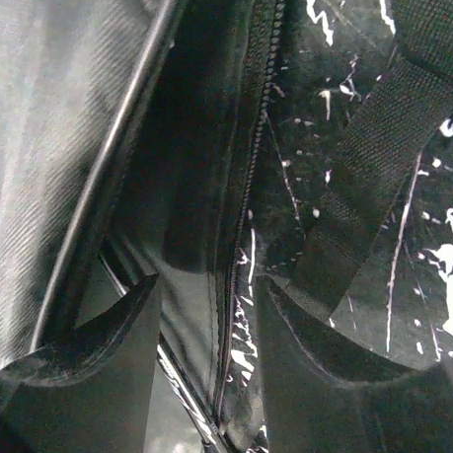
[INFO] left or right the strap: right
